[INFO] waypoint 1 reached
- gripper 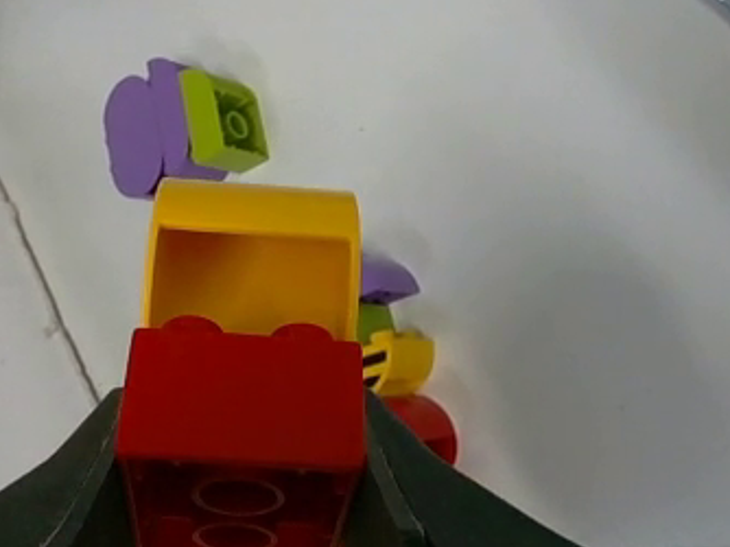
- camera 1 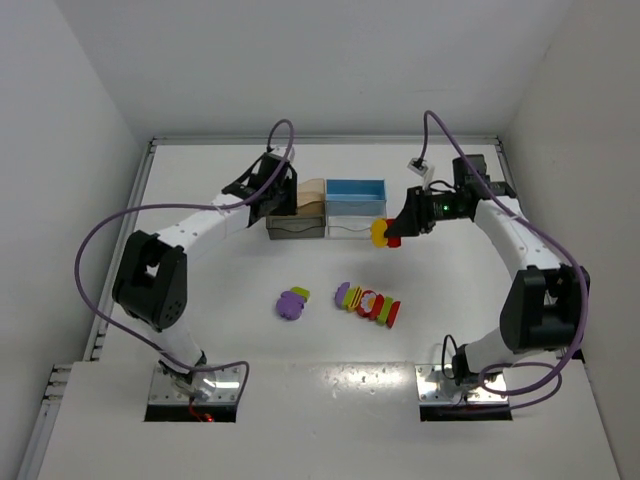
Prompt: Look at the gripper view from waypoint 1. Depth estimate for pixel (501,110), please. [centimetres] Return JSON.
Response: {"estimate_cm": 33.8}

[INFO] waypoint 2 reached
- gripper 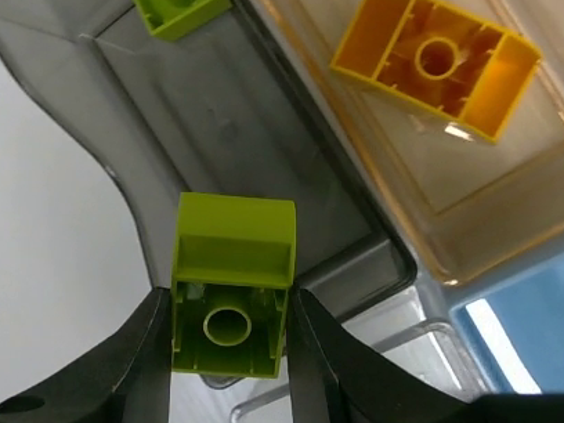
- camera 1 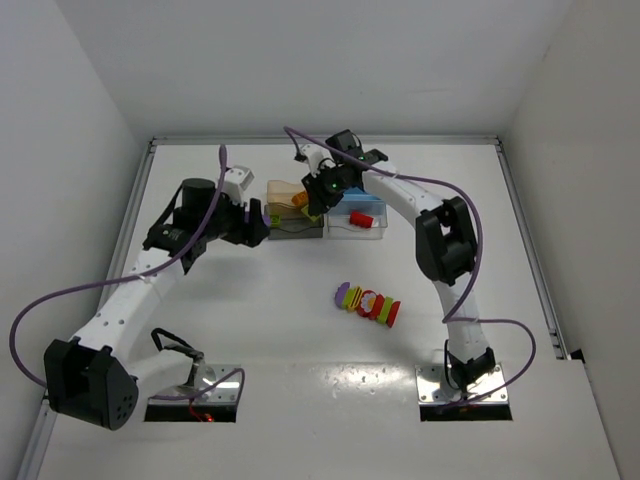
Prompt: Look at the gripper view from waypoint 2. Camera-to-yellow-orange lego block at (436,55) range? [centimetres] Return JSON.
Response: {"estimate_cm": 17.9}

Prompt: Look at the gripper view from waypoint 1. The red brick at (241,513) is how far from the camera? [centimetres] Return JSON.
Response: {"estimate_cm": 11.8}

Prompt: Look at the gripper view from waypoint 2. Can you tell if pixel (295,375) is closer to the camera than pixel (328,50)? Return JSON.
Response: {"estimate": true}

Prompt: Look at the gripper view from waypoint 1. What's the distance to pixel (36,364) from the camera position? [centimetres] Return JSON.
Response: {"estimate_cm": 49.3}

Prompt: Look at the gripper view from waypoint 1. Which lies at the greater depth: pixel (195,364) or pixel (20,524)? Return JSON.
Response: {"estimate": "pixel (195,364)"}

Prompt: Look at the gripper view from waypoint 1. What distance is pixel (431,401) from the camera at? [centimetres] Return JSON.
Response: {"estimate_cm": 34.3}

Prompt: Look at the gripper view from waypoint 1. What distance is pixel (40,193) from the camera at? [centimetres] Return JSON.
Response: {"estimate_cm": 50.7}

